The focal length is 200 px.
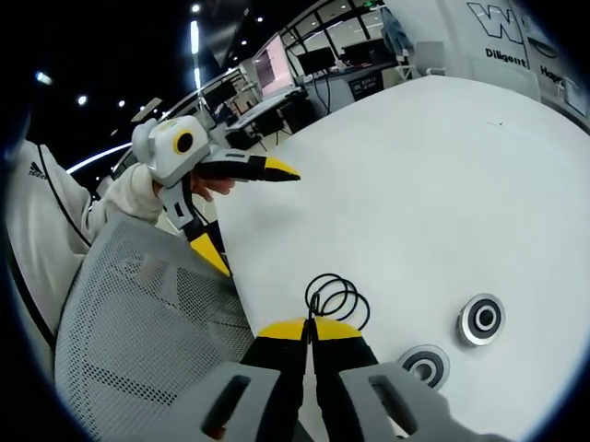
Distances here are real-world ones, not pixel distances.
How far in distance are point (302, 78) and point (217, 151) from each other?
8.591 ft

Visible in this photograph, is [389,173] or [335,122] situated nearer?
[389,173]

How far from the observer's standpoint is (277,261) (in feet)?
0.77

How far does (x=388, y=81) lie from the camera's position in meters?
1.65

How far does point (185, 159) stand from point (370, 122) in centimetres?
40.9

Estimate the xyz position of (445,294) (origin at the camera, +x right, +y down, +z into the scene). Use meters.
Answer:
(0.118, 0.057, 0.126)

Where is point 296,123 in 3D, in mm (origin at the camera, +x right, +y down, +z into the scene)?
(-117, -1371, 2359)

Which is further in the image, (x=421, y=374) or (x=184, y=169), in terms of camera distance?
(x=184, y=169)

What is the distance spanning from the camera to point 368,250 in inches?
7.50

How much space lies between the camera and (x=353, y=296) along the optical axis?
0.17m

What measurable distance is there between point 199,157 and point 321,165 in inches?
8.47

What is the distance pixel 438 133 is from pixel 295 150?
1.061 feet

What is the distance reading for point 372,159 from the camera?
29.4 centimetres

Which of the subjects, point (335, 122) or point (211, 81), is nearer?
point (335, 122)

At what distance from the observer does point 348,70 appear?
5.255ft

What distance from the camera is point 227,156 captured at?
0.23m

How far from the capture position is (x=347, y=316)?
0.502 feet

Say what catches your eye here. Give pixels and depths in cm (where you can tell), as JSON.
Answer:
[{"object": "wheel", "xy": [424, 366], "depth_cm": 8.6}, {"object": "grey mesh chair", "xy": [139, 314]}]
